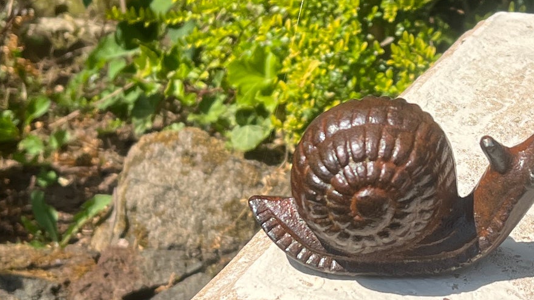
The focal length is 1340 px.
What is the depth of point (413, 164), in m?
0.589
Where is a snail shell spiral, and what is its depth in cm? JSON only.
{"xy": [373, 176], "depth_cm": 58.8}
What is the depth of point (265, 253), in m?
0.651
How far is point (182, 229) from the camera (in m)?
0.942
